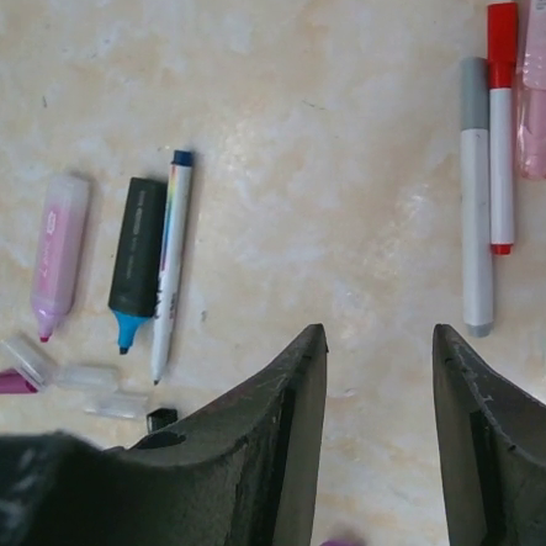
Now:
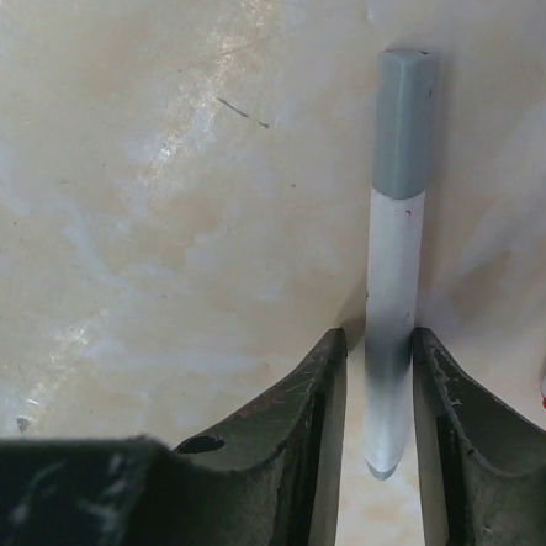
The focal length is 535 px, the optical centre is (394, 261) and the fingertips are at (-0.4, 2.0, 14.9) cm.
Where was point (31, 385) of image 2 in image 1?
[211, 286]
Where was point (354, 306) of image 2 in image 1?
[371, 203]
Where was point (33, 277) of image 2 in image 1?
[219, 213]
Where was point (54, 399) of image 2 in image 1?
[221, 295]
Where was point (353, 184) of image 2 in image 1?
[364, 130]
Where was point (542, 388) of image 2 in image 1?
[489, 237]
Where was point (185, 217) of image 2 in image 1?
[288, 164]
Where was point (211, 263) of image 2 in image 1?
[300, 189]
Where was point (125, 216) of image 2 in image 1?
[261, 169]
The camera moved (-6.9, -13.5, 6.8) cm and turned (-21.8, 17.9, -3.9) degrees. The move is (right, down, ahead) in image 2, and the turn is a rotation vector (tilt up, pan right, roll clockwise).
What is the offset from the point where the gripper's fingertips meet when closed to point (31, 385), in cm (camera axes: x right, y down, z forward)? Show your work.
Same point in image 1: (211, 286)
Lens distortion: small
Without the rotation = (211, 286) rotated by (21.8, -17.9, 3.9) degrees = (-24, 35)
Shift in y = 35 - 385 = -350 px
Pixels from centre = 35 - 261 = -226 px
Depth = (focal length × move down - pixels from centre × move ahead) / shift = (535 × (-13.5) - (-226) × 6.8) / (-350) = (-7222.5 - (-1536.8)) / (-350) = -5685.7 / (-350) = 16.2 cm
Right of the camera ≈ -11.2 cm
Down from the camera ≈ 3.8 cm
From the fingertips = (right, down, depth) - fingertips = (-11.2, 3.8, 16.2) - (-0.4, 2.0, 14.9) = (-10.8, 1.8, 1.3) cm
If I closed now, would that point be between the fingertips? no
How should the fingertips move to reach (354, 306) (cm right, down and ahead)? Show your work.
Same point in image 1: (371, 203)
Lens distortion: small
Without the rotation = (371, 203) rotated by (21.8, -17.9, 3.9) degrees = (191, -46)
Shift in y = -46 - 306 = -352 px
Pixels from centre = -46 - 261 = -307 px
Depth = (focal length × move down - pixels from centre × move ahead) / shift = (535 × (-13.5) - (-307) × 6.8) / (-352) = (-7222.5 - (-2087.6)) / (-352) = -5134.9 / (-352) = 14.6 cm
Right of the camera = (x - centre x) × depth / focal length = (354 - 394) × 14.6 / 535 = -1.1 cm
Down from the camera = (y - centre y) × depth / focal length = (306 - 261) × 14.6 / 535 = 1.2 cm
From the fingertips = (right, down, depth) - fingertips = (-1.1, 1.2, 14.6) - (-0.4, 2.0, 14.9) = (-0.7, -0.8, -0.3) cm
If I closed now, would that point be between the fingertips? yes
